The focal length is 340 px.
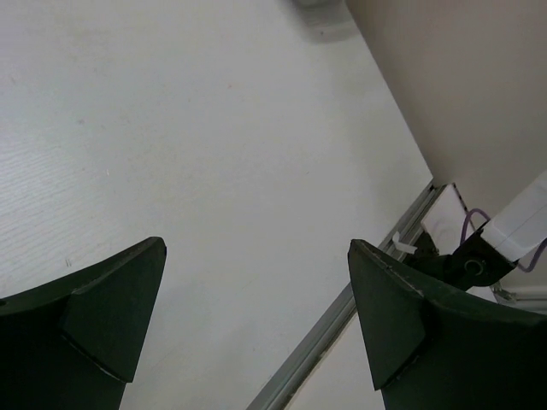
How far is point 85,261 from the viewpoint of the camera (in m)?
0.264

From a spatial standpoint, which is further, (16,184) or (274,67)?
(274,67)

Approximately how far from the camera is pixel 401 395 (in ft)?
0.300

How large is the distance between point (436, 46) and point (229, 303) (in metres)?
0.615

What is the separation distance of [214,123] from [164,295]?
194mm

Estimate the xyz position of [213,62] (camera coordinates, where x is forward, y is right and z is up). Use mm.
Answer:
(399, -64, 174)

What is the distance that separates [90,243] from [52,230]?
0.094 feet

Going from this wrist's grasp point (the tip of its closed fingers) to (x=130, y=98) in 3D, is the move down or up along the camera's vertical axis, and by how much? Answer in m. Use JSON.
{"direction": "up", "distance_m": 0.123}

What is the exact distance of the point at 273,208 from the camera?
401 mm

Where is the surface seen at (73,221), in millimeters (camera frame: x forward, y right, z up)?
(265, -155, -11)

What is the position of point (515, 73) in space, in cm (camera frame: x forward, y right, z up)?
(57.5, 43.1, 23.5)

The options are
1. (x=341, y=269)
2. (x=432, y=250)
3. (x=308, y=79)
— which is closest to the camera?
(x=341, y=269)

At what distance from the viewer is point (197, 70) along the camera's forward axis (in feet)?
1.254

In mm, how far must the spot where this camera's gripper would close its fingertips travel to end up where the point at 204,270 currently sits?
190

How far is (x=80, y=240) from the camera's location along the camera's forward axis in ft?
0.871

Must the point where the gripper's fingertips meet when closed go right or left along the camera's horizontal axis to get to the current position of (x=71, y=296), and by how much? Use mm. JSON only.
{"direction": "left", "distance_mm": 43}

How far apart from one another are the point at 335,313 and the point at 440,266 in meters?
0.179

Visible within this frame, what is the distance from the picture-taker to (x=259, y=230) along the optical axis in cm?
38.0

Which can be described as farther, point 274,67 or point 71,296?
point 274,67

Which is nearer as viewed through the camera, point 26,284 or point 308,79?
point 26,284

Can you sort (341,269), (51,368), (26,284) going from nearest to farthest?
(51,368) → (26,284) → (341,269)

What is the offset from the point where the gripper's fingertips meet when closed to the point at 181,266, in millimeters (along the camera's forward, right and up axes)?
(163, -74, -37)

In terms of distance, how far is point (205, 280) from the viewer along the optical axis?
1.063 feet

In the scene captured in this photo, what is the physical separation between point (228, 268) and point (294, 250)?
3.79 inches

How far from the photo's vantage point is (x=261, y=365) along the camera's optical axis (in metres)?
0.339

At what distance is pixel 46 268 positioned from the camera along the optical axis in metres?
0.247

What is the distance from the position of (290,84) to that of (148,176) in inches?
10.38
